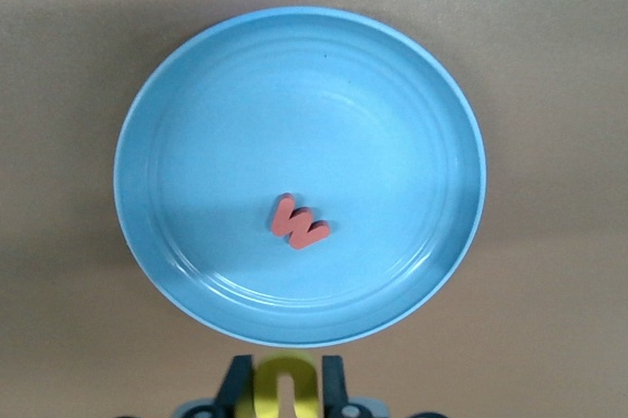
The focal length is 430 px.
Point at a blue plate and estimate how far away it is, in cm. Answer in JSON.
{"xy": [315, 103], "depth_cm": 22.4}
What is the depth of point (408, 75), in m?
0.212
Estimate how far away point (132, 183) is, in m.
0.226
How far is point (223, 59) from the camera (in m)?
0.205
